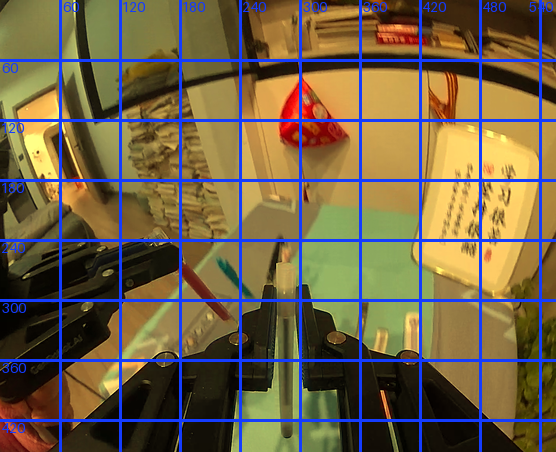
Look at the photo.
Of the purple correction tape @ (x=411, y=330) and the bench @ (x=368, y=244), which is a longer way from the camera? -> The bench
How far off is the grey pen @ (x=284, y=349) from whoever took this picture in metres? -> 0.115m
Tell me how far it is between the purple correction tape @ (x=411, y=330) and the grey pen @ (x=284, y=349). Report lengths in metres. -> 0.232m
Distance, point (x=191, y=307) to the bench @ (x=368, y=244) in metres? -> 0.339m
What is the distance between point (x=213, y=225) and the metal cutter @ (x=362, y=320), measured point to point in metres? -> 1.083m
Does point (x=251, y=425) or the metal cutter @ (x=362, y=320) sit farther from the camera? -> The metal cutter @ (x=362, y=320)
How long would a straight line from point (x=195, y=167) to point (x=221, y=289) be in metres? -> 0.847m
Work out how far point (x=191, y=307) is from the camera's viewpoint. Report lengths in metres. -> 0.376m
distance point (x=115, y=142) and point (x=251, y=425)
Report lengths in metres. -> 2.747m
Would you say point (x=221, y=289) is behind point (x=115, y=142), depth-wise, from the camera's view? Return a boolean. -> False
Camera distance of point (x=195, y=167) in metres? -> 1.087m
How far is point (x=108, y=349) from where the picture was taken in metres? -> 0.861m
